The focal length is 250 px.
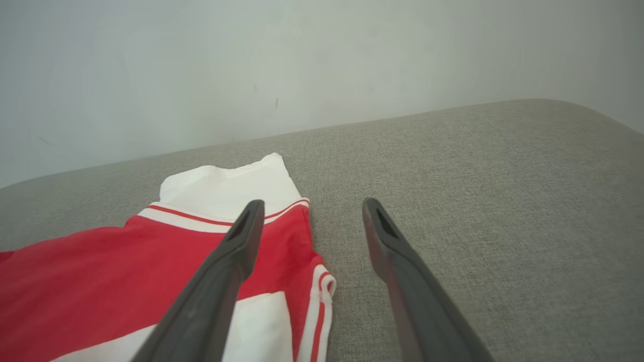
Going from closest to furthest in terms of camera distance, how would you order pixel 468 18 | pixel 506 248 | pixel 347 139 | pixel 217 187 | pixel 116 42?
pixel 506 248
pixel 217 187
pixel 347 139
pixel 468 18
pixel 116 42

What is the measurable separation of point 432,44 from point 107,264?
0.477m

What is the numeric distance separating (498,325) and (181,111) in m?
0.546

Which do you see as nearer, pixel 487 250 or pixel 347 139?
pixel 487 250

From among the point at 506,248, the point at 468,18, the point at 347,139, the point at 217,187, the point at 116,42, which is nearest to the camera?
the point at 506,248

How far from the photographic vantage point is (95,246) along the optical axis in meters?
0.188

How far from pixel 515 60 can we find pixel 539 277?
40.6cm

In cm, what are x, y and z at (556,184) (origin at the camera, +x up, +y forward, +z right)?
(1.2, 17.6, 17.2)

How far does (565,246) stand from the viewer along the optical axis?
0.454 feet

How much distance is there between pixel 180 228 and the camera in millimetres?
194

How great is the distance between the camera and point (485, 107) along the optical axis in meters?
0.302

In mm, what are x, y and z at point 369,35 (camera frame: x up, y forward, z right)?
(252, 372, 72)

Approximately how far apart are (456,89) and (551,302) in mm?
393

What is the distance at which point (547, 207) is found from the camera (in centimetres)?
16.1

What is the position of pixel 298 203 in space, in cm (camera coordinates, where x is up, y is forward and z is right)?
(-0.2, 18.1, -1.8)

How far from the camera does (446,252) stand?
0.485 ft

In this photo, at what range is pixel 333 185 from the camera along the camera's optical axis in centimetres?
21.2

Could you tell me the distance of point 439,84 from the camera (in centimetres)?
40.6

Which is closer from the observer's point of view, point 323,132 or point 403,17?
point 323,132

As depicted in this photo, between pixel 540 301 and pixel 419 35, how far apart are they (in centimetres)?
39.1

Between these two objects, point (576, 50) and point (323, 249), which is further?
point (576, 50)

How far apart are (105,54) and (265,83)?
28.3 cm

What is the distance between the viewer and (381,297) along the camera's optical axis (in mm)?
133
